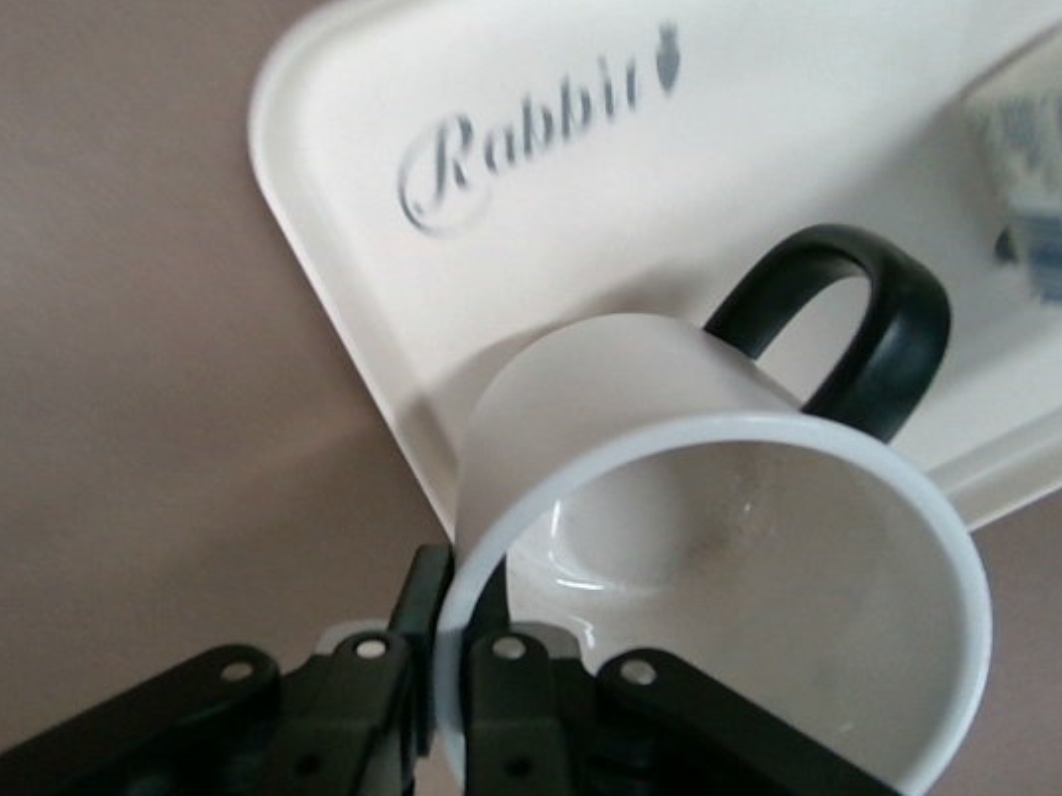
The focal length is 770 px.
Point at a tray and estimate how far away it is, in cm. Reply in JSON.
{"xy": [719, 52], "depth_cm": 20.8}
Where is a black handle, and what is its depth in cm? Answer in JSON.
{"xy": [882, 378], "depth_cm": 11.7}
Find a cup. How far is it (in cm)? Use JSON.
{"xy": [731, 527], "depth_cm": 21.5}
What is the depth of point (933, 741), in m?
0.135
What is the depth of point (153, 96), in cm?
19.4
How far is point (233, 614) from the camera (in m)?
0.234
